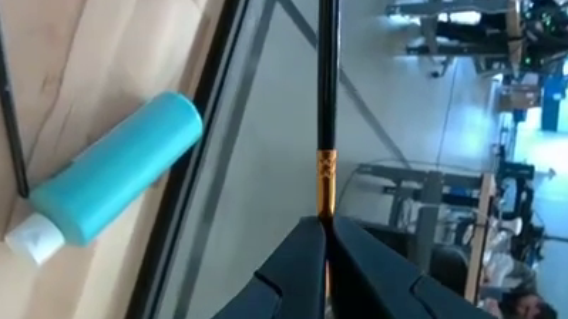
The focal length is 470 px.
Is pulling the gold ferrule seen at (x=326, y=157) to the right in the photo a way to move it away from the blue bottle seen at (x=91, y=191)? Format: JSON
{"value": "yes"}

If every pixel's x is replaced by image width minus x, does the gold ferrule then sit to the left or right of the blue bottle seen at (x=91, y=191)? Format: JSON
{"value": "left"}

